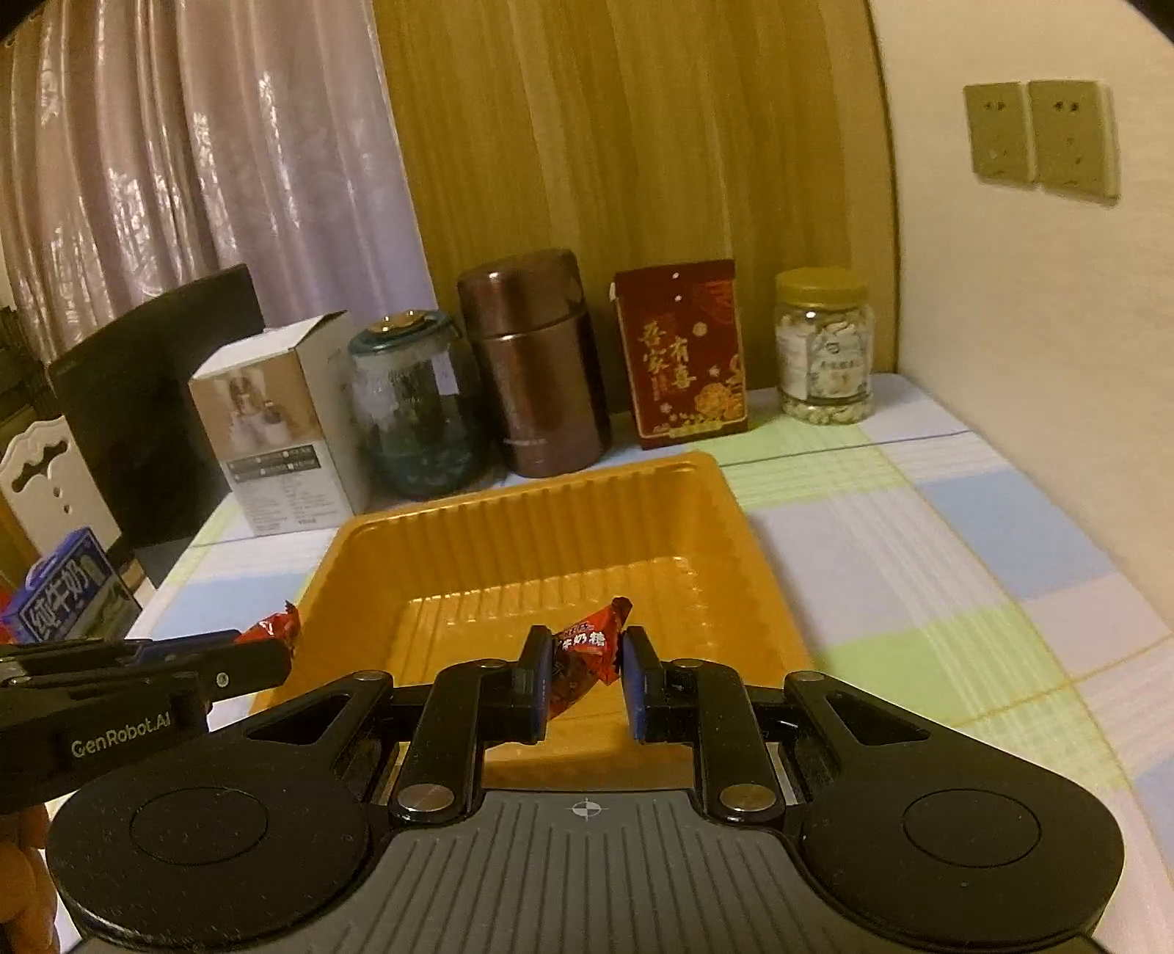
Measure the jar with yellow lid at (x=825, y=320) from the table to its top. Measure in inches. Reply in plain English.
It stands 5.4 inches high.
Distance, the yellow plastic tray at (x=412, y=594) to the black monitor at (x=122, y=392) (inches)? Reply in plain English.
Close to 25.5 inches.
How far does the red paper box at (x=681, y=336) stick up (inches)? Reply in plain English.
It's 6.2 inches tall.
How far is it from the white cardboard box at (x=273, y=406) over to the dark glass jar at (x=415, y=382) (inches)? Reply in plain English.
It comes to 5.3 inches.
